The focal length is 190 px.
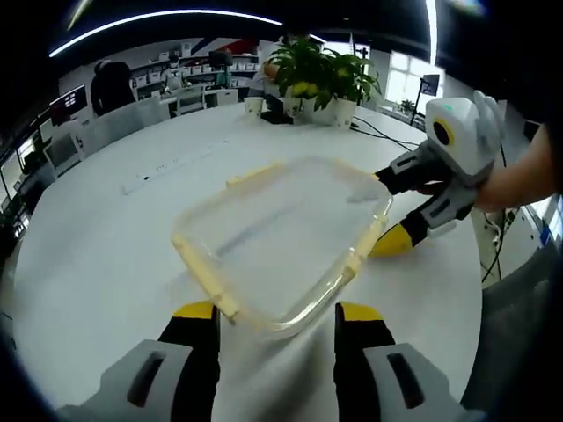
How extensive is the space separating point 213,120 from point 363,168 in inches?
22.45

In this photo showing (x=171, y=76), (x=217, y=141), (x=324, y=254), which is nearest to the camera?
(x=324, y=254)

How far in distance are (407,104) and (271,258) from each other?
15.614ft

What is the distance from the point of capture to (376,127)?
2.330 ft

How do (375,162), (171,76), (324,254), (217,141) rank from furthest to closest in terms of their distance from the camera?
(171,76) → (217,141) → (375,162) → (324,254)

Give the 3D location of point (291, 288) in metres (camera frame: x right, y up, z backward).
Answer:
(0.012, -0.064, -0.159)

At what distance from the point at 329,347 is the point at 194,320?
108mm

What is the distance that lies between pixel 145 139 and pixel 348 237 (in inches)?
27.28

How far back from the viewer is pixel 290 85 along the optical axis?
556 mm

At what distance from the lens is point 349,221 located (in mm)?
229

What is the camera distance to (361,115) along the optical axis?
3.030 feet

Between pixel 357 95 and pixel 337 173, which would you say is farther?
pixel 357 95

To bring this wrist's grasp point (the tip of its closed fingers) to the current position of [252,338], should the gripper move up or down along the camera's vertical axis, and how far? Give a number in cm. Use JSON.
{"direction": "down", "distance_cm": 4.5}

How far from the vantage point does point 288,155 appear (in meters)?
0.366

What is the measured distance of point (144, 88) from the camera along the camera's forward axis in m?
2.907

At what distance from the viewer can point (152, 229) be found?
0.199 metres

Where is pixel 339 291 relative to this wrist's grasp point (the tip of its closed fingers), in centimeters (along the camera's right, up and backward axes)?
(5.9, -1.8, -3.3)

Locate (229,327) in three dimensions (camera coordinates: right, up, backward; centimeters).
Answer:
(-4.0, -8.9, -12.8)

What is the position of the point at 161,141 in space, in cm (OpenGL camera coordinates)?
(-36.0, 23.4, -45.4)

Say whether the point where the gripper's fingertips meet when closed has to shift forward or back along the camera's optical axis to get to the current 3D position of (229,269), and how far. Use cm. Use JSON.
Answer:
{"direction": "forward", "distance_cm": 4.4}

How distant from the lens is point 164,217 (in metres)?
0.215

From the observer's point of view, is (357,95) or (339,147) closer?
(339,147)

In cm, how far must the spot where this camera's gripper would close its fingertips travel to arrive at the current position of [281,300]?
3.3

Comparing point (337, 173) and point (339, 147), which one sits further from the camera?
point (339, 147)

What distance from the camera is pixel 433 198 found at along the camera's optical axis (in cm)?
13.2

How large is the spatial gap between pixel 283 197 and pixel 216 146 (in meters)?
0.246

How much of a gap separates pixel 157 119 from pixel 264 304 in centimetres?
97.4
